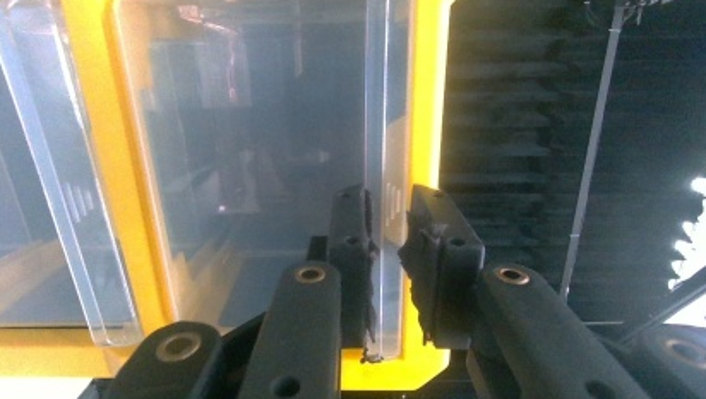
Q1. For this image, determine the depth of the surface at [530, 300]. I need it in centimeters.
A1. Approximately 6.4 centimeters

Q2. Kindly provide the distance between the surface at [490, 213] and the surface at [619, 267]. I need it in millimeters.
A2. Approximately 884 millimeters

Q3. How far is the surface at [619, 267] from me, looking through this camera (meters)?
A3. Approximately 2.216 meters

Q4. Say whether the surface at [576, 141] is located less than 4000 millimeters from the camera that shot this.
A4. Yep

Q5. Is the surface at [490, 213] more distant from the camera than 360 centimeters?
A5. Nope

